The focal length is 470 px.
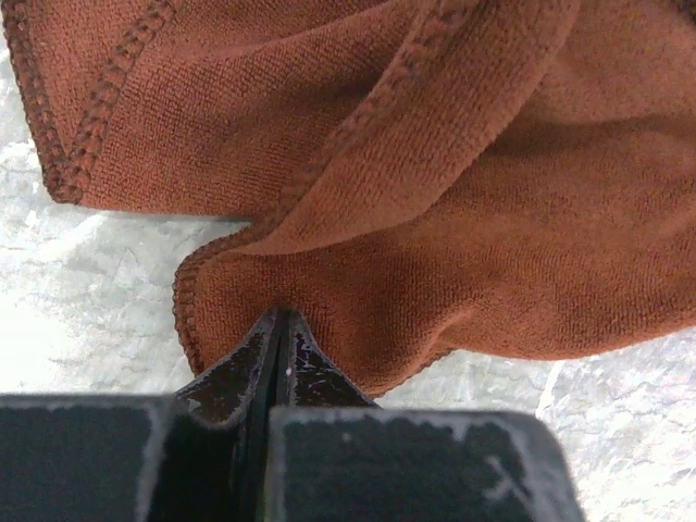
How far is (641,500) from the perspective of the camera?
0.785 feet

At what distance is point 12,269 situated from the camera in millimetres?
122

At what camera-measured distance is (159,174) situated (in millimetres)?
124

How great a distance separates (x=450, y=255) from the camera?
14.9 centimetres

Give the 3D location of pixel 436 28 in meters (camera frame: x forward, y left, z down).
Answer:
(0.099, -0.018, -0.048)

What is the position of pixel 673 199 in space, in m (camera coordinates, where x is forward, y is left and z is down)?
(0.160, -0.104, -0.020)

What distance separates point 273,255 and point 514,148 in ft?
0.260

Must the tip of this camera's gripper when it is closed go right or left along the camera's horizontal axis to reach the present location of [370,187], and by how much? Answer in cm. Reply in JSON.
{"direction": "right", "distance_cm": 2.5}

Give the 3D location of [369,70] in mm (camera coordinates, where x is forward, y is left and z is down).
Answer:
(119, -5, -48)

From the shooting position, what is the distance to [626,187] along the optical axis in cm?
15.6

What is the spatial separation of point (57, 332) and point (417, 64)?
0.121 m

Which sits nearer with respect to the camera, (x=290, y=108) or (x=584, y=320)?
(x=290, y=108)

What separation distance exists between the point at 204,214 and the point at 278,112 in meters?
0.036

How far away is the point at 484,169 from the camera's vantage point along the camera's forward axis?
0.146 metres

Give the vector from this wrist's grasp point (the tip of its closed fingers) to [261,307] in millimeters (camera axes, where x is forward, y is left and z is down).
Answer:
(-6, 7, -4)

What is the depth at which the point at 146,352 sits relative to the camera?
140 millimetres

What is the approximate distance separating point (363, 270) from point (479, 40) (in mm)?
72

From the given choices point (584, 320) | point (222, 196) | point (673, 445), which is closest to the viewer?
point (222, 196)

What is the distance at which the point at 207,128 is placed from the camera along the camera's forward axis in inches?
4.82

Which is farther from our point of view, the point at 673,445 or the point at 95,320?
the point at 673,445

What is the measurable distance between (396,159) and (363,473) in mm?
88

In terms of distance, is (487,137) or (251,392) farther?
(487,137)

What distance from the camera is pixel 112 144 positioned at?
11.8cm

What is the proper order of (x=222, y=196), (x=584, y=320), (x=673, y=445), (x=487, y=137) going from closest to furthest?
(x=487, y=137) → (x=222, y=196) → (x=584, y=320) → (x=673, y=445)

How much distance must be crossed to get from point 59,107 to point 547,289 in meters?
0.152

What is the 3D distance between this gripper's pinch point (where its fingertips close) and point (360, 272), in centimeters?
2.8

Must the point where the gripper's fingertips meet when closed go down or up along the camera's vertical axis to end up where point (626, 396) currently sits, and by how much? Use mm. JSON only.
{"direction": "down", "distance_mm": 42}
